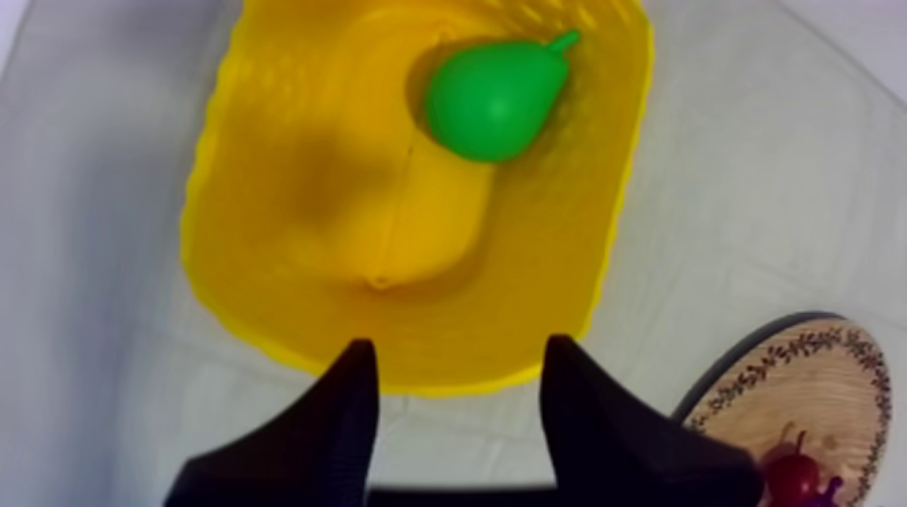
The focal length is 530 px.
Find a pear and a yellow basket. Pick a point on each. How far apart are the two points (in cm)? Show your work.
Pear: pixel (496, 86), depth ≈ 25.8 cm
Yellow basket: pixel (460, 324), depth ≈ 29.4 cm
Difference across the image ≈ 12.6 cm
Depth difference = 29.4 - 25.8 = 3.6 cm
Straight-line distance = √(difference across the image² + depth difference²) = √(12.6² + 3.6²) = 13.1 cm
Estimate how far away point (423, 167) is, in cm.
31.9
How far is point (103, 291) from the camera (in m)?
0.306
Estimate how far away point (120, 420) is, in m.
0.315
